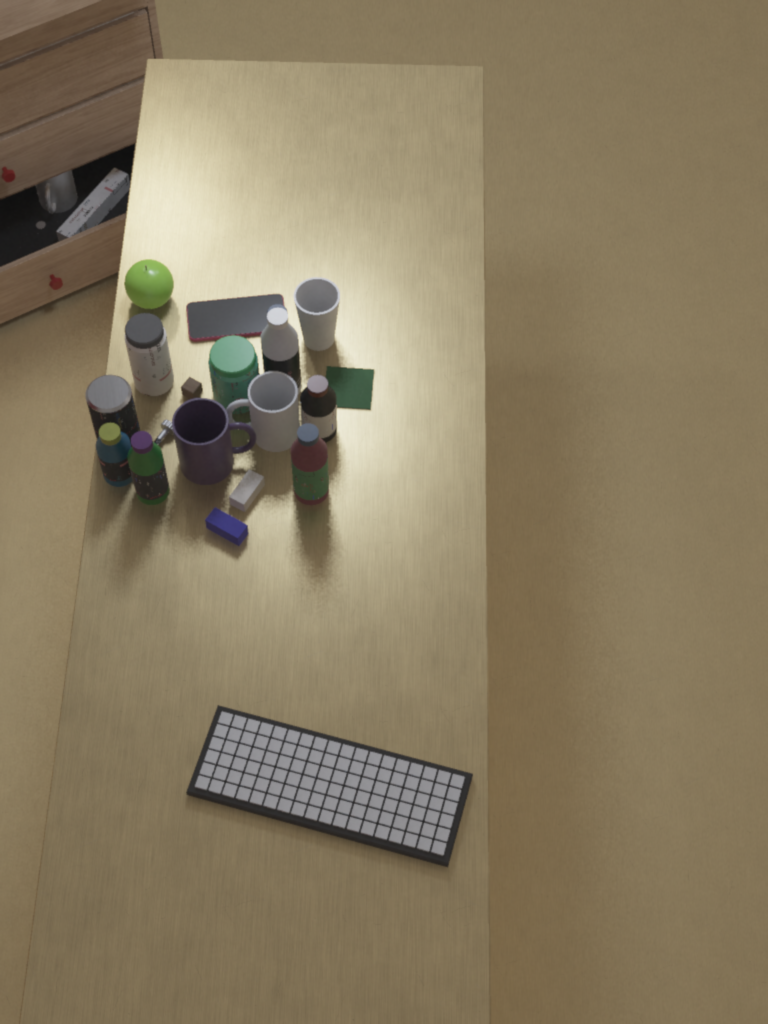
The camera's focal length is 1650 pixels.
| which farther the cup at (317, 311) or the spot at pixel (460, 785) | The cup at (317, 311) |
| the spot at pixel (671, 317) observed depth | 3.38 m |
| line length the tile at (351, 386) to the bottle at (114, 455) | 0.39 m |
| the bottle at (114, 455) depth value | 2.36 m |
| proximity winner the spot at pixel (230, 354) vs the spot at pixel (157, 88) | The spot at pixel (230, 354) |
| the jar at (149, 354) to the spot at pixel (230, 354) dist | 0.12 m |
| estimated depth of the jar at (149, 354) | 2.41 m |
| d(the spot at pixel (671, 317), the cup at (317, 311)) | 1.09 m |
